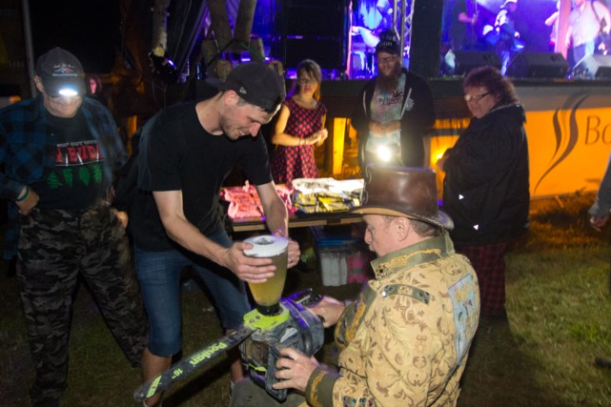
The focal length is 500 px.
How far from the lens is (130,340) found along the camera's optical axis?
393 cm

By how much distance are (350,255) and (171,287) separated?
9.88 ft

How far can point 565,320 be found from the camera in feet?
16.0

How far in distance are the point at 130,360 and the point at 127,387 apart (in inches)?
8.2

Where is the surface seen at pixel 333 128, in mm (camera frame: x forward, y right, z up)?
(8711, 490, 1296)

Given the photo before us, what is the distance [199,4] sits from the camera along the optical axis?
10.6 metres

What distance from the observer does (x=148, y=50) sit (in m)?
11.3

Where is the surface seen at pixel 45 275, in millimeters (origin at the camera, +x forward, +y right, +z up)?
(3343, -1704, -482)

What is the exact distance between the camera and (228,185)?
8578 mm

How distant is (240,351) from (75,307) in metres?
4.18

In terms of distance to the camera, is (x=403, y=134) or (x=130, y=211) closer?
(x=130, y=211)

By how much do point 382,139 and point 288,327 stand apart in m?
4.49

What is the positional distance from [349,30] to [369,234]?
348 inches

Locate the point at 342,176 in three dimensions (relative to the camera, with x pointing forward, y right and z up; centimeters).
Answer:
(941, 71, 49)

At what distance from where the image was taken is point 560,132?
26.2 feet

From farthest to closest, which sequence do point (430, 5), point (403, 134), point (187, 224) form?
point (430, 5)
point (403, 134)
point (187, 224)

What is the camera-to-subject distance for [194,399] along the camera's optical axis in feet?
12.5

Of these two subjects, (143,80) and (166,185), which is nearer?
(166,185)

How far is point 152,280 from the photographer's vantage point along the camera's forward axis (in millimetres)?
3094

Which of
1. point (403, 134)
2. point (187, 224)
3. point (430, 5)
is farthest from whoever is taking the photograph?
point (430, 5)

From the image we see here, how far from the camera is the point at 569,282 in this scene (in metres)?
5.75

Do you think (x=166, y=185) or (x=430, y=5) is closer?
(x=166, y=185)

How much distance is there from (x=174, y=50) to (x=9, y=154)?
333 inches
